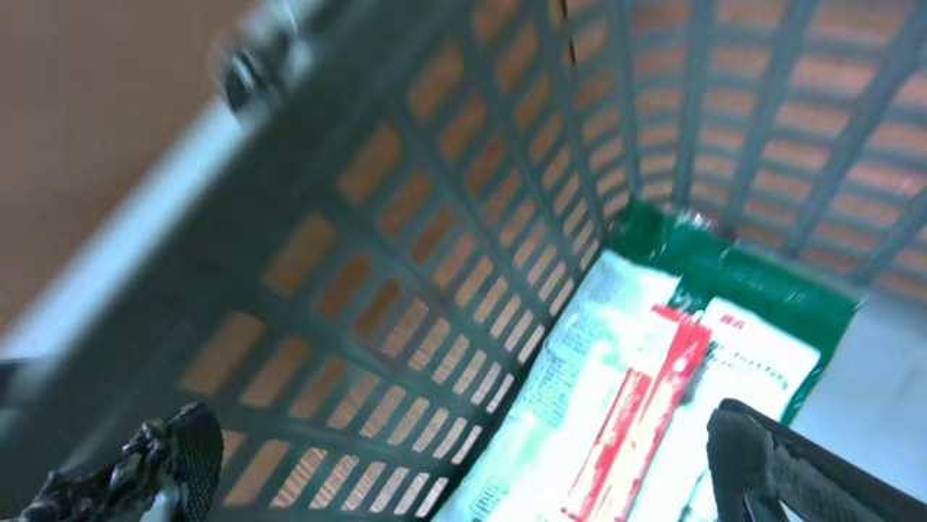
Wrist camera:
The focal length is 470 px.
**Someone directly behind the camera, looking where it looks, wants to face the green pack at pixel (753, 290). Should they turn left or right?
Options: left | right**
right

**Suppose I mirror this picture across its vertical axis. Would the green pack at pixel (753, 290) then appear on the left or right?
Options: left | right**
left

